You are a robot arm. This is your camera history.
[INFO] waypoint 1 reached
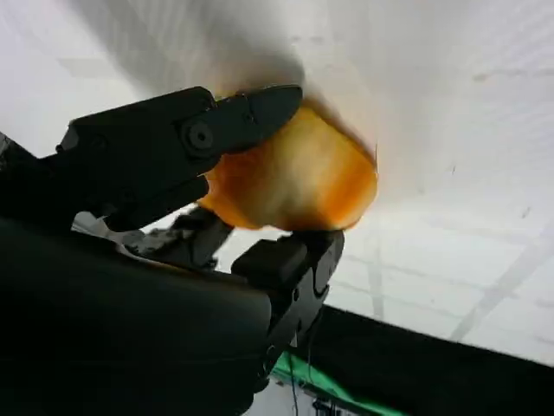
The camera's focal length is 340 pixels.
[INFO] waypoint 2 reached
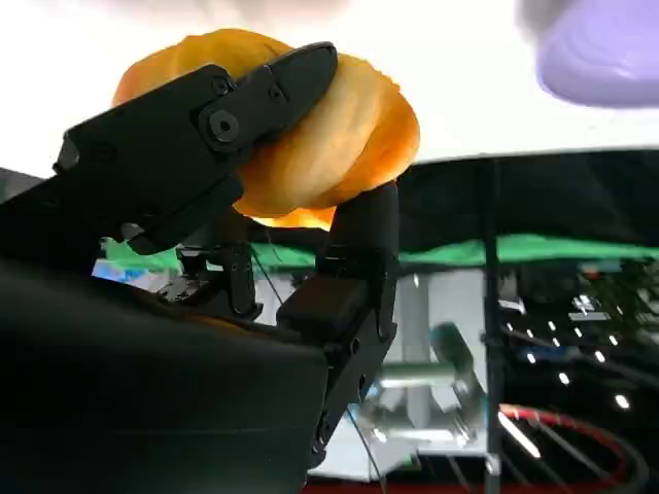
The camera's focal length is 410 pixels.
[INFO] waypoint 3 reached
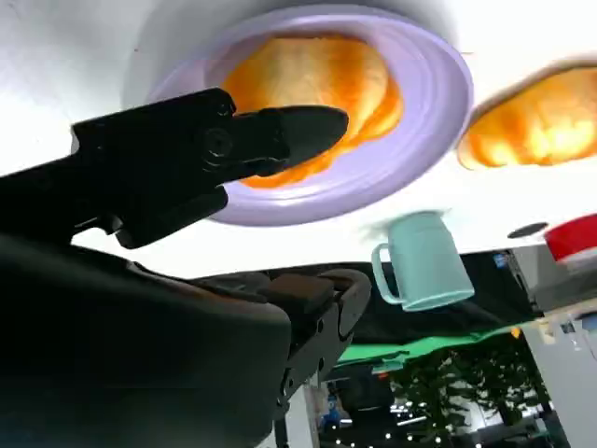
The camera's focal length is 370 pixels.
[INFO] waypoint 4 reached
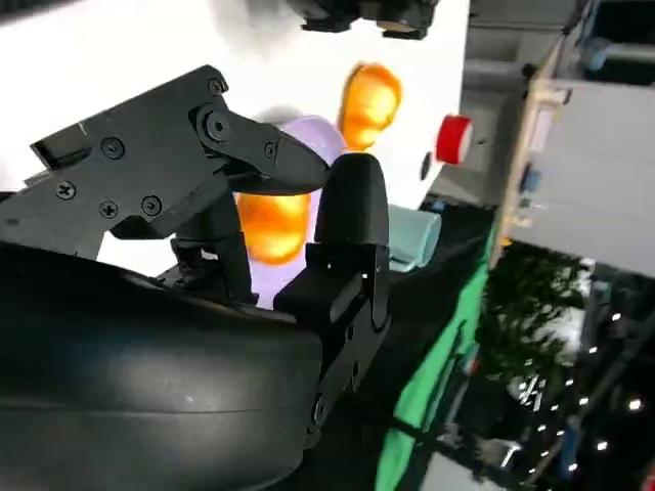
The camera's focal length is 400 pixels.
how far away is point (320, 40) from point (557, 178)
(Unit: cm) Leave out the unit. 245.0
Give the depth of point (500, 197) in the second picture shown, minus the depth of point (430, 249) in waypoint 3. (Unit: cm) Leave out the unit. 38.0
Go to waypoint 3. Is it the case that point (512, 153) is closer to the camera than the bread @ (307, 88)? no
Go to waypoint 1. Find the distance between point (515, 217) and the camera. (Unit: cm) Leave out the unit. 15.7
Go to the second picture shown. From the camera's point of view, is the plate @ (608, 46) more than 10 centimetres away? yes
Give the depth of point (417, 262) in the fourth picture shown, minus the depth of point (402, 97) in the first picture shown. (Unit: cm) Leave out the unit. 43.6
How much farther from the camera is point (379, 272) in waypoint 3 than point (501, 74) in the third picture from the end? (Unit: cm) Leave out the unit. 14.8
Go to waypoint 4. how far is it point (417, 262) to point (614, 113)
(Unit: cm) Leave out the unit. 211.9
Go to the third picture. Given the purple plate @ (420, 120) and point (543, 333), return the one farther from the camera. point (543, 333)
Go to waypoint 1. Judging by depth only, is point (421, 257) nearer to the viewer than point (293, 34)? no
